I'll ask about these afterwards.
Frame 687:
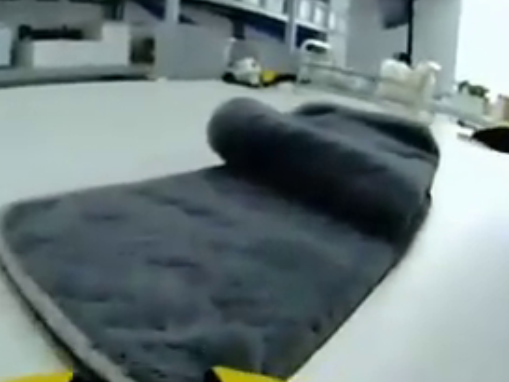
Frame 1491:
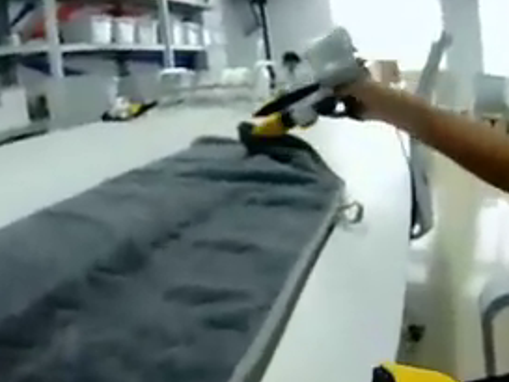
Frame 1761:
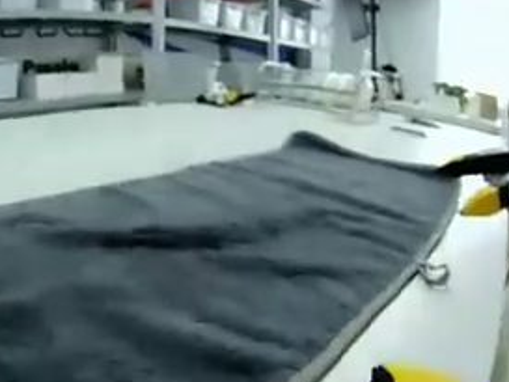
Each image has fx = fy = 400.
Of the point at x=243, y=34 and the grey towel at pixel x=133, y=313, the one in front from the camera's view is the grey towel at pixel x=133, y=313.
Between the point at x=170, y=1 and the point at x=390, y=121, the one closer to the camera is the point at x=390, y=121.
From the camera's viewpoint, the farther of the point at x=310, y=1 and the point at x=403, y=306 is the point at x=310, y=1.
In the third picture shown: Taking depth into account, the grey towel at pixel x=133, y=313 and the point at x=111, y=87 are 276 centimetres apart.
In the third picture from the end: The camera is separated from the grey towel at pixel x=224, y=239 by 21 centimetres.
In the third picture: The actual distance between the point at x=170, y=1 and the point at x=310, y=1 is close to 203 centimetres.
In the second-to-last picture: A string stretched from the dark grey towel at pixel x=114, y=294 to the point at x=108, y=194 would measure 25 centimetres.
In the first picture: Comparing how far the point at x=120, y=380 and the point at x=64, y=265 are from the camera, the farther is the point at x=64, y=265.
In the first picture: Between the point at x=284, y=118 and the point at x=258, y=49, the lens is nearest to the point at x=284, y=118.
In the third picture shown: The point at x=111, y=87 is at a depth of 266 centimetres.
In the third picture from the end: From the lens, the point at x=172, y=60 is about 221 centimetres away.
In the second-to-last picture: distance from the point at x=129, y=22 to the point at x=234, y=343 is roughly 366 centimetres
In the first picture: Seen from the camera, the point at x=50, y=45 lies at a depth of 194 centimetres.
